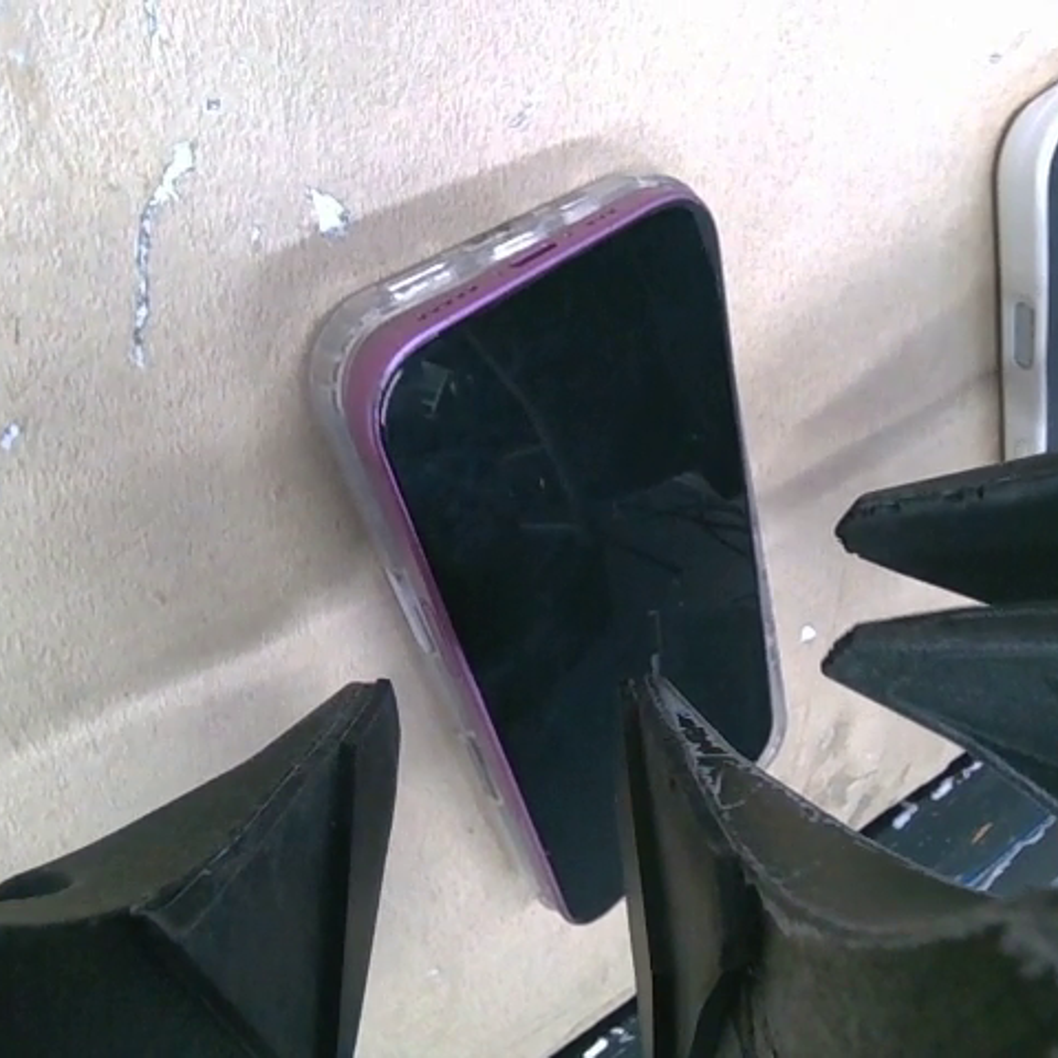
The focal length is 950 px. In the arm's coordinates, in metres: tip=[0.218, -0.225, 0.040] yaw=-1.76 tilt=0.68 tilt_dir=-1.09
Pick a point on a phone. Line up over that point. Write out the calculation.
Phone: at (521, 373)
Spot straight below the gripper: (459, 649)
Error right in the image ≈ 0.013 m
Error up in the image ≈ 0.046 m
Image right, in the arm's axes = (cos(yaw), sin(yaw)) = (cos(-1.76), sin(-1.76)) = (-0.188, -0.982)
Image up, in the arm's axes = (-sin(yaw), cos(yaw)) = (0.982, -0.188)
Move = error right · image right + error up · image up = 0.013 · (-0.188, -0.982) + 0.046 · (0.982, -0.188) = (0.043, -0.021) m
New position = tip + move = (0.218, -0.225) + (0.043, -0.021) = (0.261, -0.246) m
Distance to move = √(0.043² + (-0.021)²) = 0.048 m
Lined up already (within 0.02 m)? 0.048 ≥ 0.02, so no
